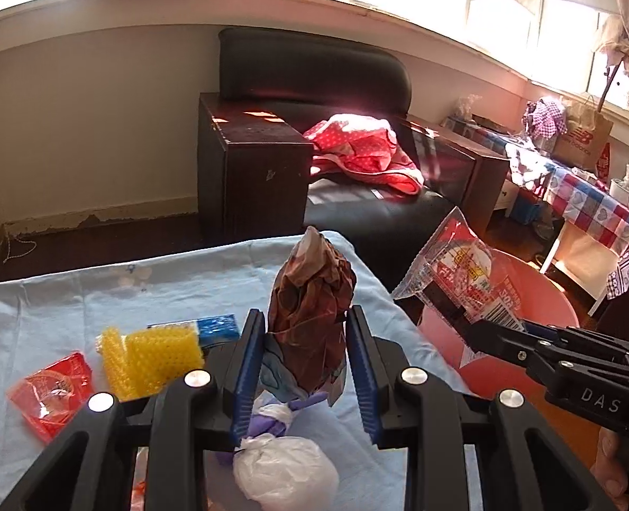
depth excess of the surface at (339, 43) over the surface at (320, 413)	33.2 inches
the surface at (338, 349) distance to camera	4.6 inches
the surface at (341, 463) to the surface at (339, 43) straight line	52.5 inches
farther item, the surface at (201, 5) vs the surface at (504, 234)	the surface at (504, 234)
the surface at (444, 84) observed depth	61.3 inches
